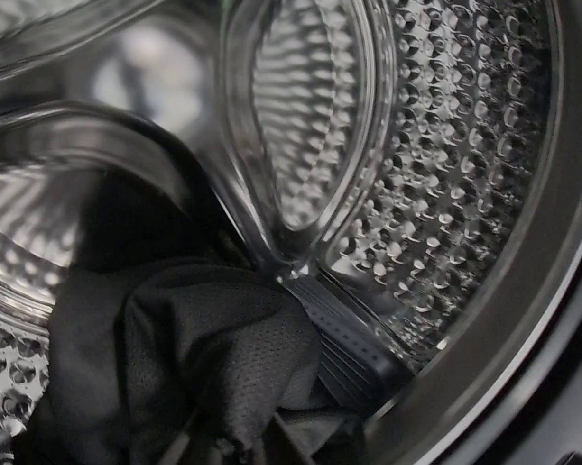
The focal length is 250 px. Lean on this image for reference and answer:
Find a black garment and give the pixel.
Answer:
(182, 360)

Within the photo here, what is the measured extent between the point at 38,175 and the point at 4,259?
90 mm

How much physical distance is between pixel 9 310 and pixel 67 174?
150mm

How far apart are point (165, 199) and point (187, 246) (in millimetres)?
53

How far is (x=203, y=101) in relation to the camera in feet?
0.50

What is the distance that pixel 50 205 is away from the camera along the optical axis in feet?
0.44

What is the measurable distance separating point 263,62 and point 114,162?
135mm

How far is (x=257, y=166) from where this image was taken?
8.34 inches

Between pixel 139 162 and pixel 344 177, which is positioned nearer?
pixel 139 162

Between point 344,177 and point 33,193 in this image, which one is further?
point 344,177

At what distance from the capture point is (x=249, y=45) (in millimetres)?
156

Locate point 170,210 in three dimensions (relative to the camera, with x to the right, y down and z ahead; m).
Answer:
(-0.096, -0.020, 0.184)

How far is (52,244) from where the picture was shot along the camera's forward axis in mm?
148

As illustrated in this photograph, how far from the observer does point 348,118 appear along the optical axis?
281mm

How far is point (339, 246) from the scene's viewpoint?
12.56 inches

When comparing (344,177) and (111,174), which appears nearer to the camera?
(111,174)

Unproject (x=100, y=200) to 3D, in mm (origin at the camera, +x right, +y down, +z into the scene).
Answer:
(-145, -30, 155)

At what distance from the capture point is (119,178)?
0.15 meters
